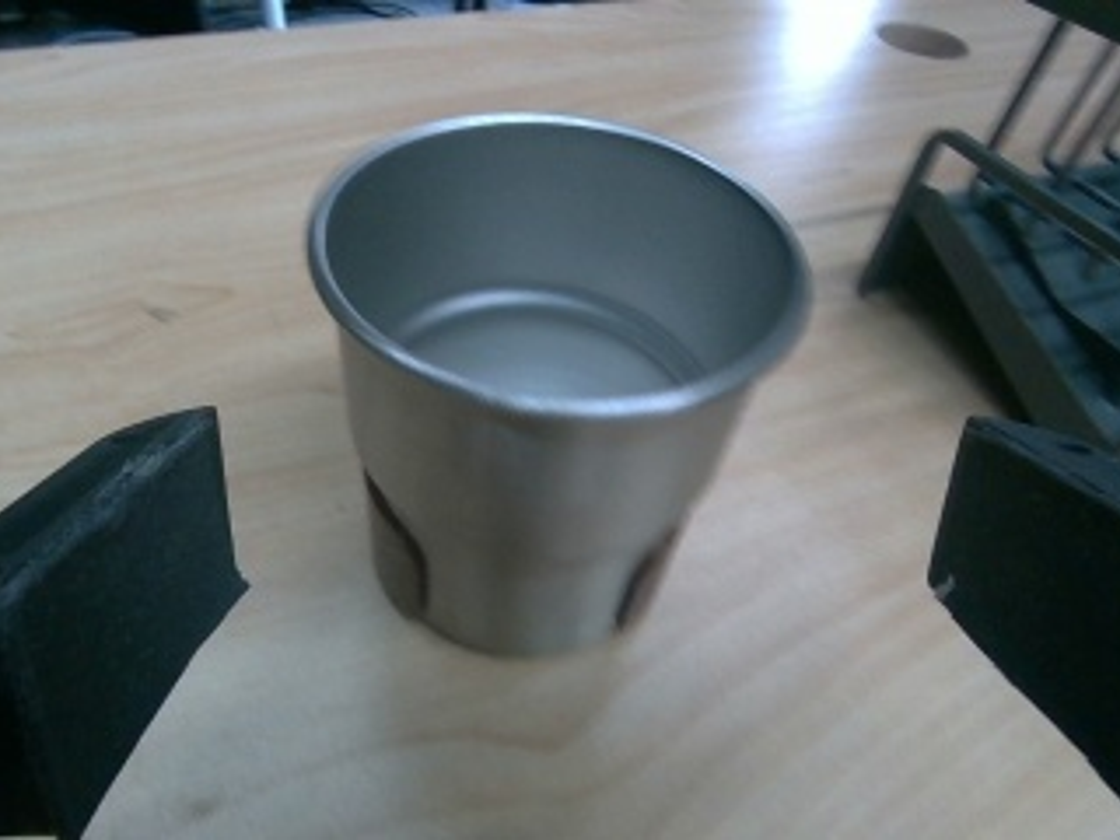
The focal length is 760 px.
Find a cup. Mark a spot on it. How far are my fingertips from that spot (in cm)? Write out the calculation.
Where the fingertips would meet: pixel (575, 471), depth ≈ 11.4 cm
Cup: pixel (565, 288), depth ≈ 16.7 cm
Forward = object depth - fingertip depth = 16.7 - 11.4 = 5.3 cm
Right of the fingertips ≈ 0.2 cm
Down from the fingertips ≈ -3.6 cm
Distance = √(forward² + right² + down²) = √(5.3² + 0.2² + (-3.6)²) = 6.4 cm
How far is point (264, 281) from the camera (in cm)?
23.9
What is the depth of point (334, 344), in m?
0.222
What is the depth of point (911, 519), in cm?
19.2
